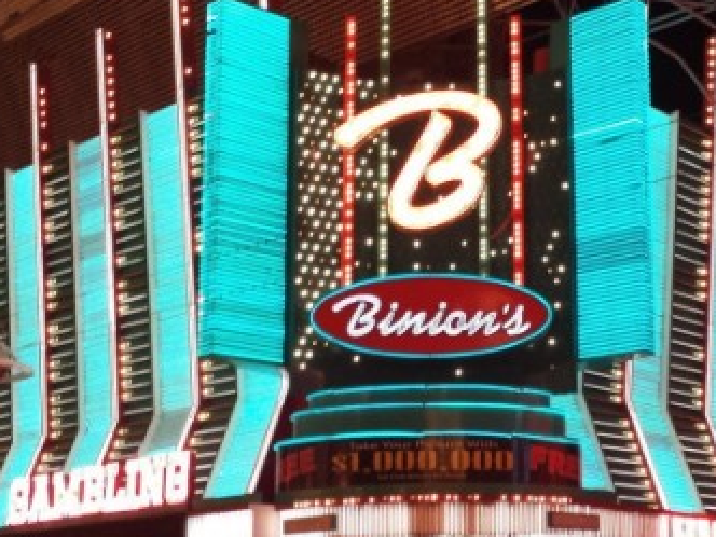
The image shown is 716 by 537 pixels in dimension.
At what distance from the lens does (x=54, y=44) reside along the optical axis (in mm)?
45613

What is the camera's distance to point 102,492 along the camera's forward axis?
3467 centimetres

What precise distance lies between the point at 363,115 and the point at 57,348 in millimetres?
11406

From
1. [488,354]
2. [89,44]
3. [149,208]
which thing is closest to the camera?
[488,354]

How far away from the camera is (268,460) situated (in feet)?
105

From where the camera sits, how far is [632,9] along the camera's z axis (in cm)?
3396

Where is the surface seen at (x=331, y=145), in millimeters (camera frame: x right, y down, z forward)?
(-605, -2823, 34666)

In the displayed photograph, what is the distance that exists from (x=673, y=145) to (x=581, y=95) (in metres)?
3.24

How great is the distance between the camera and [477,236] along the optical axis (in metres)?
33.5

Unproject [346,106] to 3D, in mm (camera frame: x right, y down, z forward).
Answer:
(-258, -3722, 34730)

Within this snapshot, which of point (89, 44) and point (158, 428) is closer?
point (158, 428)

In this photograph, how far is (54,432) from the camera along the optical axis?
129 feet

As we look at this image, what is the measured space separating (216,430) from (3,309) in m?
10.7

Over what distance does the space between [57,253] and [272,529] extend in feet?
41.2

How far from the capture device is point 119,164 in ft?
126

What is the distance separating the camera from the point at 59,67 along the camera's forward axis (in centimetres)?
4493

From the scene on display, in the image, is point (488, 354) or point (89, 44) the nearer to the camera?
point (488, 354)

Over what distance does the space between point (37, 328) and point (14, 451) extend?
10.9 ft

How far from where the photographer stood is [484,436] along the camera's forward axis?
2968cm

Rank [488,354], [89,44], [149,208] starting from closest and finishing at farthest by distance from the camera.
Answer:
[488,354], [149,208], [89,44]

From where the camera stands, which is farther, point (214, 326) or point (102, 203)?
point (102, 203)

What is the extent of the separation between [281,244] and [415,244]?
3002mm

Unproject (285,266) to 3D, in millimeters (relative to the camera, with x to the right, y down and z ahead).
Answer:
(-1605, -44, 33778)
